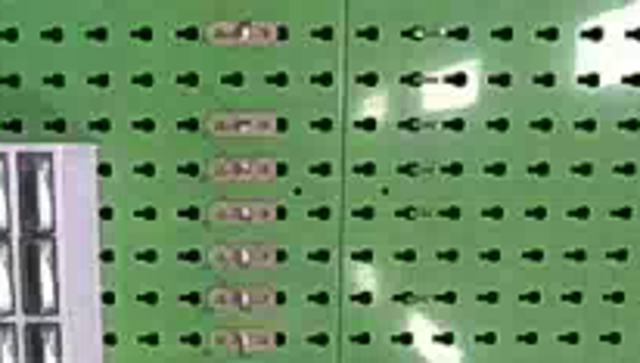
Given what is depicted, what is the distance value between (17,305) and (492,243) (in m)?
0.526

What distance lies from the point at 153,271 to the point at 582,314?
0.507 m

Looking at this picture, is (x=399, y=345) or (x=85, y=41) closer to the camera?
(x=85, y=41)

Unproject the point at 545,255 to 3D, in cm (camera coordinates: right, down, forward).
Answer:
(25.9, 8.9, 81.0)

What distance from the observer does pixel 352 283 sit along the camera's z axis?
2.577ft

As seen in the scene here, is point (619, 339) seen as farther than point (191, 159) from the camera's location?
Yes

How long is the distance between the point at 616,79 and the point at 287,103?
1.212 ft

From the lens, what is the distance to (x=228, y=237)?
76.6 cm

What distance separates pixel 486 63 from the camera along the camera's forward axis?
2.590 feet

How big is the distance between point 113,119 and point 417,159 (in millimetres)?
346

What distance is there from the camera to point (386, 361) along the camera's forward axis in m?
0.796

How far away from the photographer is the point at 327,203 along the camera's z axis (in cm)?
77.6

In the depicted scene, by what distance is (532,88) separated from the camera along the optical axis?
79.7 cm

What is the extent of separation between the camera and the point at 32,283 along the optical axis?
601 millimetres

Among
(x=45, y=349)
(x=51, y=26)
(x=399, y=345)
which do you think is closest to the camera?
(x=45, y=349)

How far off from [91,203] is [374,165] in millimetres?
322

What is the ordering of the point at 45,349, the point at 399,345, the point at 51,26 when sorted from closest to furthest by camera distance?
the point at 45,349 → the point at 51,26 → the point at 399,345

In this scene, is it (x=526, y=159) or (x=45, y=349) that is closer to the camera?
(x=45, y=349)

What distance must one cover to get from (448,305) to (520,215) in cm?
13.1

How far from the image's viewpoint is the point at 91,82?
75.6 centimetres

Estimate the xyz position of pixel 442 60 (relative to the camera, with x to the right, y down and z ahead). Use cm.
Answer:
(13.3, -13.2, 78.3)

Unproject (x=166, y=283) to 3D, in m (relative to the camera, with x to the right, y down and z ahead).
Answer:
(-0.179, 0.119, 0.760)

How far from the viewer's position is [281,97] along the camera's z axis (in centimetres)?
76.4
